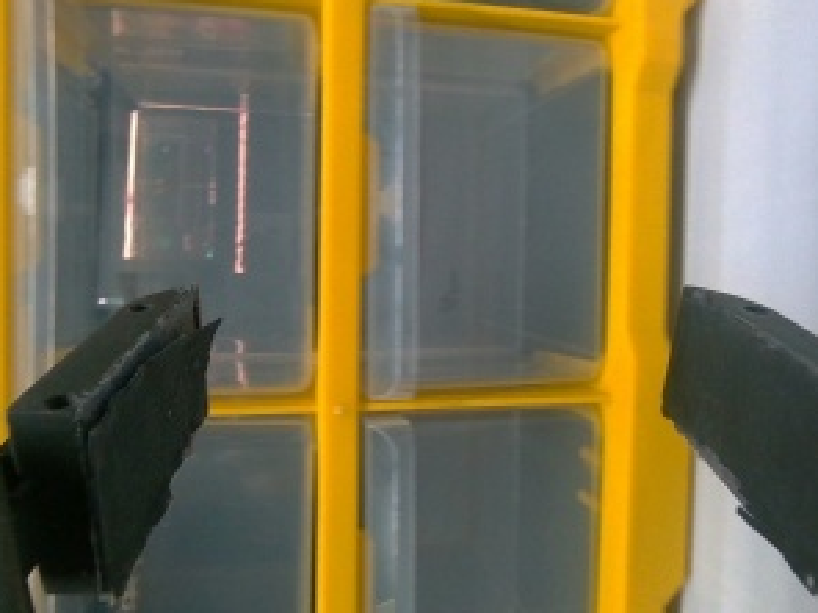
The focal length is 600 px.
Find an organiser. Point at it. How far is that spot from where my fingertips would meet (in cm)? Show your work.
Where the fingertips would meet: at (435, 321), depth ≈ 11.4 cm
Organiser: at (167, 89), depth ≈ 17.2 cm
Forward = object depth - fingertip depth = 17.2 - 11.4 = 5.8 cm
Right of the fingertips ≈ -7.2 cm
Down from the fingertips ≈ -6.3 cm
Straight-line distance = √(forward² + right² + down²) = √(5.8² + (-7.2)² + (-6.3)²) = 11.2 cm
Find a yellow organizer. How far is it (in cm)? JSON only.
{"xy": [346, 136], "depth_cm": 17.3}
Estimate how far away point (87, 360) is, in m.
0.07
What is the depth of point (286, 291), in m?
0.18
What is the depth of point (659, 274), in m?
0.19
